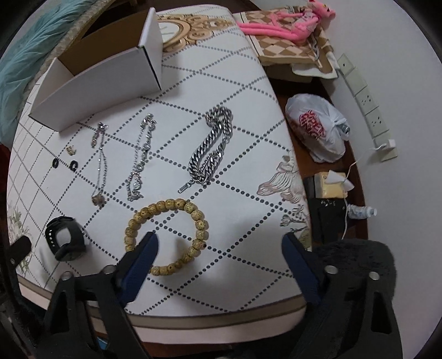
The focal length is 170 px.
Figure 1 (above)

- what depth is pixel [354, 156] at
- 54.6 cm from the camera.
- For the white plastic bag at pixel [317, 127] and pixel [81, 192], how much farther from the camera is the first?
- Looks like 30.9 cm.
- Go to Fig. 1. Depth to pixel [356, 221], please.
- Estimated at 54.9 cm.
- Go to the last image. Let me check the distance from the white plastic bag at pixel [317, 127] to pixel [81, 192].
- About 60.3 cm.
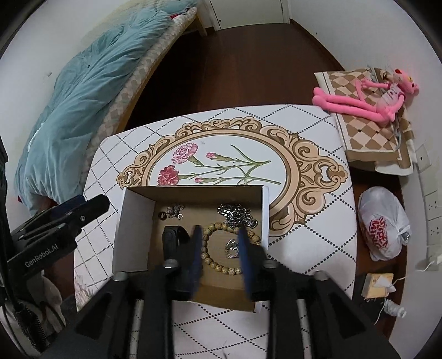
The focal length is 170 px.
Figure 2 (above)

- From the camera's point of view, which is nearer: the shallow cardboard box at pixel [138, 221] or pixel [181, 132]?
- Closer: the shallow cardboard box at pixel [138, 221]
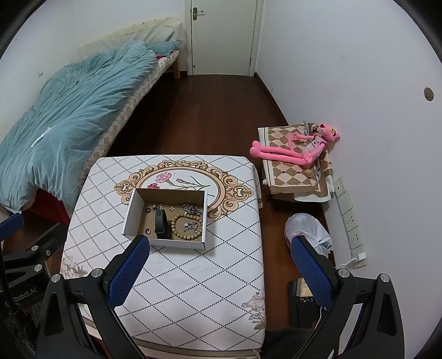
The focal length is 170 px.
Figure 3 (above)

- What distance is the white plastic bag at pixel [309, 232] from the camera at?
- Roughly 70.2 cm.
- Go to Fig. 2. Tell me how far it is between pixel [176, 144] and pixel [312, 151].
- ~22.9 cm
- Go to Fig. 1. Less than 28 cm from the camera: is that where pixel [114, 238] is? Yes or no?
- yes
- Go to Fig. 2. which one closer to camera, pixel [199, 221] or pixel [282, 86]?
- Pixel [199, 221] is closer.
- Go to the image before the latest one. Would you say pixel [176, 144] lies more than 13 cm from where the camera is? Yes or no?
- yes
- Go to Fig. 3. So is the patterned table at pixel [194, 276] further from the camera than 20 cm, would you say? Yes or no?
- yes
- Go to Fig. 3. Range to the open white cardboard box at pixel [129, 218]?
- Around 35.0 cm.
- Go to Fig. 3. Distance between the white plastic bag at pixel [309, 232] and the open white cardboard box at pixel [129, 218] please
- Somewhere around 73.4 cm.
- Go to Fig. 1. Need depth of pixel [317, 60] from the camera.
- 45.9 cm from the camera.
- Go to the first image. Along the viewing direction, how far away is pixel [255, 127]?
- I'd estimate 16.3 cm.
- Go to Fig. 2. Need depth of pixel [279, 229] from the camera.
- The camera is 20.4 cm from pixel [279, 229].
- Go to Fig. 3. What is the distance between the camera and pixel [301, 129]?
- Looks like 91.4 cm.
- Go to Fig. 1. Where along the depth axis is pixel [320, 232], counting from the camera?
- Pixel [320, 232] sits about 56.8 cm away.
